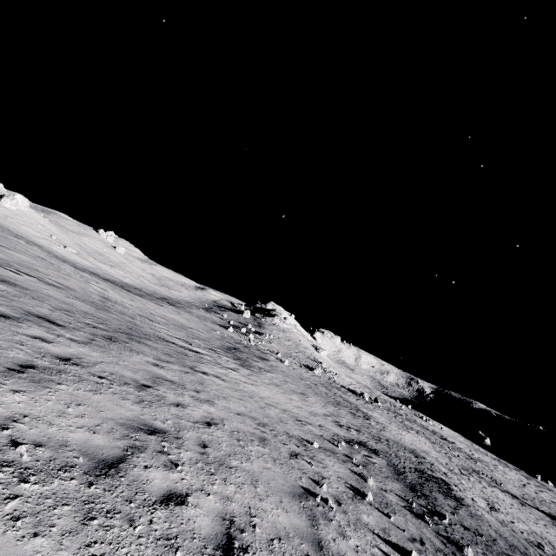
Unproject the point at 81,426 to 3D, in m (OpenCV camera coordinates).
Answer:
(-3.41, 2.59, 4.82)

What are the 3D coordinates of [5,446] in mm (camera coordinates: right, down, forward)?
(-3509, 2177, 3582)

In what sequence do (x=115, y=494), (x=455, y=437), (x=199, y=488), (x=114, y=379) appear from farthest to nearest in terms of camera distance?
(x=455, y=437), (x=114, y=379), (x=199, y=488), (x=115, y=494)

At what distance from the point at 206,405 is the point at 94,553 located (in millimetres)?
6816

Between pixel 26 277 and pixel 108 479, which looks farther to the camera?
pixel 26 277

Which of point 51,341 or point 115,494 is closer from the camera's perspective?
point 115,494

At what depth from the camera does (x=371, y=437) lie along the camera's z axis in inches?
818

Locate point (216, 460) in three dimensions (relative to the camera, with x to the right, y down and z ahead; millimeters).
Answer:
(-1395, 4146, 6332)

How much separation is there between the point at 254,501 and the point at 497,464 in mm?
68145

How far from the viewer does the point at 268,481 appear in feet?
21.8

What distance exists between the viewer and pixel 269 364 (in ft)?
117

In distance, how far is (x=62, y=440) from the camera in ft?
14.0

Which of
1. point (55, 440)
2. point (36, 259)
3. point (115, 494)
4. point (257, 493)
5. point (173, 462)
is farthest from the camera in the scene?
point (36, 259)

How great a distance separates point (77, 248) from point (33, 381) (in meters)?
68.1

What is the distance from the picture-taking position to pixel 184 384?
1055 centimetres

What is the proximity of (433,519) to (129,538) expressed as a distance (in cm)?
1172

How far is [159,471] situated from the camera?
192 inches

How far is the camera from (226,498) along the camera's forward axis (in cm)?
515

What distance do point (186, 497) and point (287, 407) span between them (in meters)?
12.9

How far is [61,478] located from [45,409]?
5.42ft

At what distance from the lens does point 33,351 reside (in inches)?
257

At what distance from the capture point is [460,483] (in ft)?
66.4

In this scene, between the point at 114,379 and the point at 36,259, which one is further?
the point at 36,259
